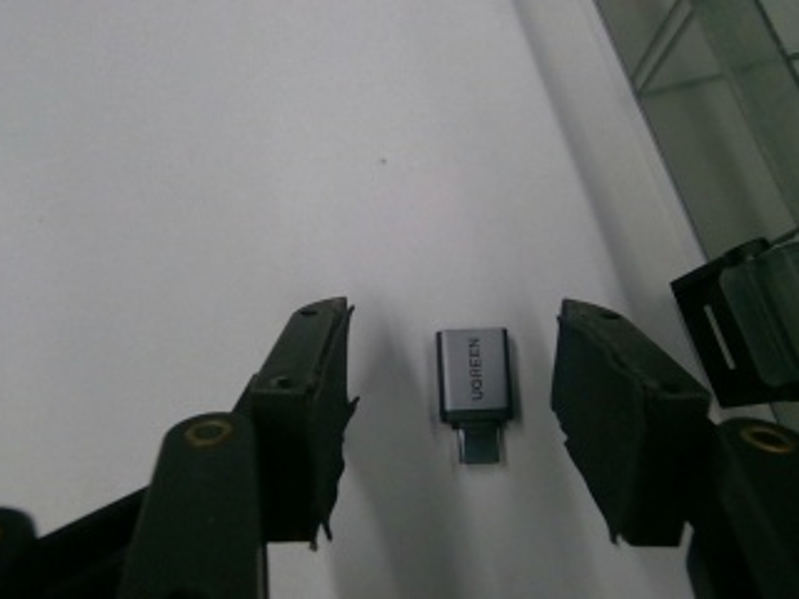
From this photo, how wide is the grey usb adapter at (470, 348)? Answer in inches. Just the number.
0.5
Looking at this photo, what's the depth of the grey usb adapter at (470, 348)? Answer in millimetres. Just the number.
108
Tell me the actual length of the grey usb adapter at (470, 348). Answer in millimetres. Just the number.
26
